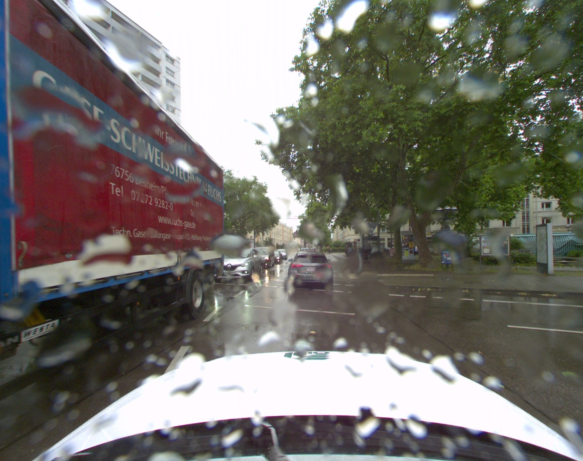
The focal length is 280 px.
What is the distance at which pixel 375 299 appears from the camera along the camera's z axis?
848cm

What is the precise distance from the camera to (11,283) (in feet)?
7.67

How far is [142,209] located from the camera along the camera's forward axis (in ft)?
13.3

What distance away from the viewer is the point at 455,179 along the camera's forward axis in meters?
18.6

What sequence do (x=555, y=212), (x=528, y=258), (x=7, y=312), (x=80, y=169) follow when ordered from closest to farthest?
(x=7, y=312) → (x=80, y=169) → (x=528, y=258) → (x=555, y=212)

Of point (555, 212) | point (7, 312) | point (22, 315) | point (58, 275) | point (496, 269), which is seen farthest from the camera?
point (555, 212)

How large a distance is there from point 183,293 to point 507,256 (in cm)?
1689

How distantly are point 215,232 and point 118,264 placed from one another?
13.4 feet

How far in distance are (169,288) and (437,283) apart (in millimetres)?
10415

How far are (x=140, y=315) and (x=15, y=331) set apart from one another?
5.07ft

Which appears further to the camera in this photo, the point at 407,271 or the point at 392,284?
the point at 407,271

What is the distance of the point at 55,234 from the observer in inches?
101

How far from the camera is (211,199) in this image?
716cm

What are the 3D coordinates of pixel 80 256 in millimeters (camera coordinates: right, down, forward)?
(-2103, 266, 2864)

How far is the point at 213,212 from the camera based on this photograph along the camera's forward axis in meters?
7.60

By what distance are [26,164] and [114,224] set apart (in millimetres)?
1092

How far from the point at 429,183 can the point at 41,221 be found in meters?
29.8

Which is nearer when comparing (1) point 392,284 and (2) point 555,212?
(1) point 392,284

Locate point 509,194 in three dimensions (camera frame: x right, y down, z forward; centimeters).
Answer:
(2958, -474, 3681)

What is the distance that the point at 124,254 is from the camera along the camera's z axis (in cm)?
347

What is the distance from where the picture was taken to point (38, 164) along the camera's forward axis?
8.06ft

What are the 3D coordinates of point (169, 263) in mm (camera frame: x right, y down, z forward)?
(-2083, 572, 4852)

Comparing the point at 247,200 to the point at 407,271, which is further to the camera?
the point at 247,200
